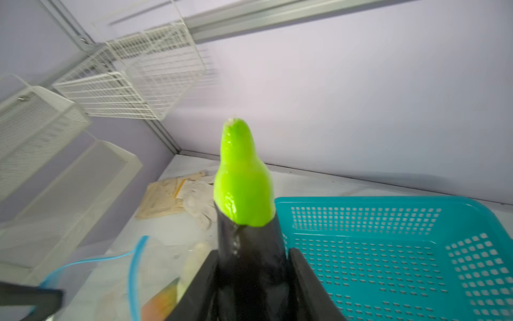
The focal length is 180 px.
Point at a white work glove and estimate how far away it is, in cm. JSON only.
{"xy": [196, 192], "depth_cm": 57.0}
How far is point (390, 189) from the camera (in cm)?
42.6
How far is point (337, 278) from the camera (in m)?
0.357
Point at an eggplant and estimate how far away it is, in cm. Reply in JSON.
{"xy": [253, 289], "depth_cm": 6.6}
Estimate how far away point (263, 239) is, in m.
0.070
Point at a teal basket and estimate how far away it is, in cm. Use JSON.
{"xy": [407, 259], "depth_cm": 34.2}
